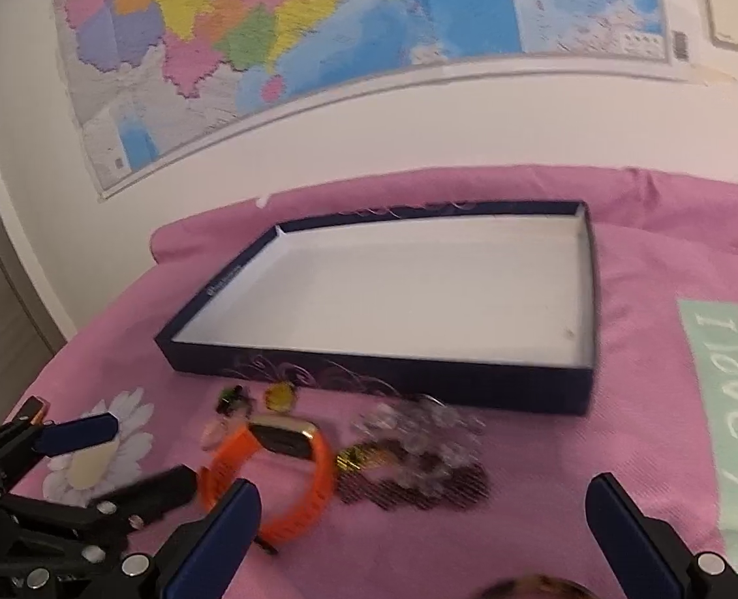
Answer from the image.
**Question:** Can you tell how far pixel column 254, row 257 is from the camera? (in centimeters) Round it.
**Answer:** It's 38 centimeters away.

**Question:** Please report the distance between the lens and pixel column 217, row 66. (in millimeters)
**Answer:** About 428 millimeters.

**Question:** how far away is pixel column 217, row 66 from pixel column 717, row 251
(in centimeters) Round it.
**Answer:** I'd say 57 centimeters.

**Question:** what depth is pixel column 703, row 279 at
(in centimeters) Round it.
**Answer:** Somewhere near 21 centimeters.

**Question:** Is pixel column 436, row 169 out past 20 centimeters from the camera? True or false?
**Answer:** true

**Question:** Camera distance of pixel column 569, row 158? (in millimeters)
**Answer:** Maybe 333 millimeters.

